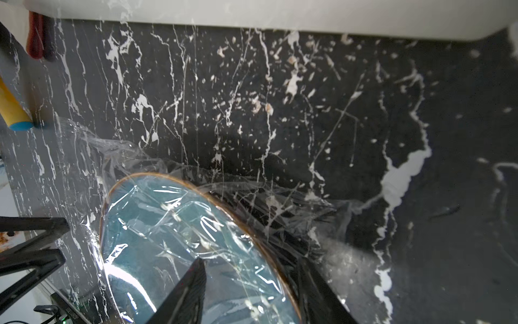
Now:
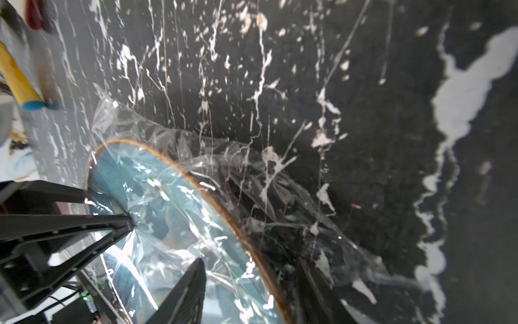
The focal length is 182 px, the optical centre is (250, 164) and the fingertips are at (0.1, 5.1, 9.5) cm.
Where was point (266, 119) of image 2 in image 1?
[270, 175]
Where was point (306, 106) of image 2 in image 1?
[301, 172]
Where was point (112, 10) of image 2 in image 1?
[131, 65]
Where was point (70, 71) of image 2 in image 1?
[73, 101]
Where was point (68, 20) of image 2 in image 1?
[78, 58]
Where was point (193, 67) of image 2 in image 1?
[209, 127]
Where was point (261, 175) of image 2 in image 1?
[264, 215]
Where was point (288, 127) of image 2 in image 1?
[287, 184]
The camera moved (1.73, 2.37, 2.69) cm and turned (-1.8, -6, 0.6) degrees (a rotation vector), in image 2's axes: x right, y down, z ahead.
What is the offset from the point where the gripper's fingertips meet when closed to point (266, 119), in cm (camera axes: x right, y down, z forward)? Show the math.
In image 1: (270, 175)
Lens distortion: small
Corrected for the turn = (270, 175) rotated by (1.8, 6, -0.6) degrees = (290, 169)
Disparity in y = 169 - 119 = 50 px
Pixels from centre = 169 - 164 = 5 px
Depth = (focal length * move down - pixels from centre * move ahead) / disparity = (182 * 2.37 - 5 * 2.69) / 50 = (431.34 - 13.45) / 50 = 417.89 / 50 = 8.4 cm
Right of the camera: about 0.7 cm
Down from the camera: about -1.9 cm
Offset = (right, down, depth) - fingertips = (0.7, -1.9, 8.4) - (0.1, 5.1, 9.5) = (0.6, -7.0, -1.1) cm
Between the fingers? no
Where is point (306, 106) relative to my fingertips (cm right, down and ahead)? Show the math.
In image 1: (301, 172)
Lens distortion: small, but non-square pixels can throw off triangulation
Estimated depth: about 7.8 cm
Right of the camera: about 2.4 cm
Down from the camera: about -2.3 cm
Offset = (right, down, depth) - fingertips = (2.4, -2.3, 7.8) - (0.1, 5.1, 9.5) = (2.3, -7.4, -1.7) cm
Between the fingers? no
